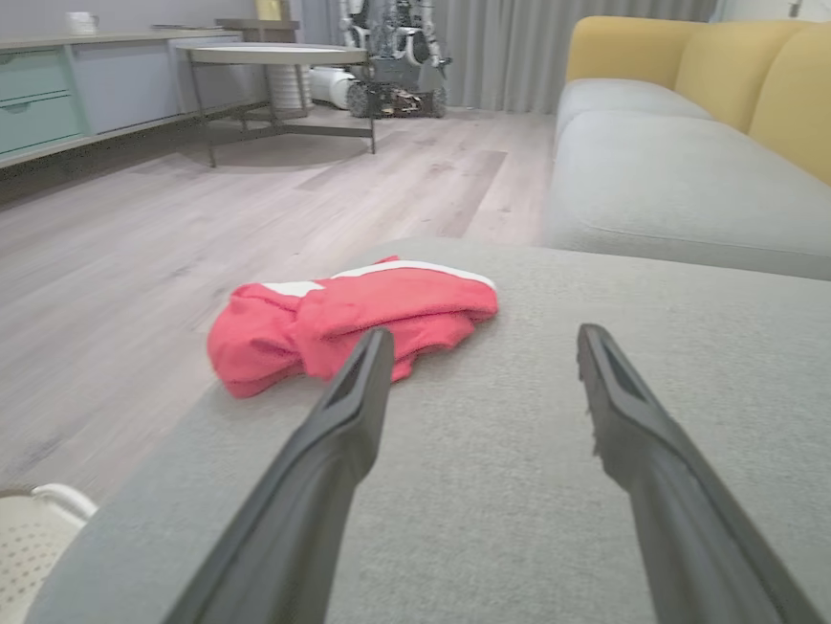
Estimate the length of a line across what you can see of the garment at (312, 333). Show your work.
True span ≈ 21.2 cm
Endpoints: (208, 354), (497, 298)
Span in the image = √((497 - 208)² + (354 - 298)²) = 294 px
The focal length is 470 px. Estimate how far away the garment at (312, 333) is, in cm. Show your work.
Distance = focal length · true span / span in the image = 470 · 21.2 / 294 = 33.9 cm
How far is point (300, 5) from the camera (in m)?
3.644
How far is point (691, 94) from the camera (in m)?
2.252
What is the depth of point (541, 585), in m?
0.215
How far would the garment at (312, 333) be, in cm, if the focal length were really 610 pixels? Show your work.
Distance = focal length · true span / span in the image = 610 · 21.2 / 294 = 44.0 cm
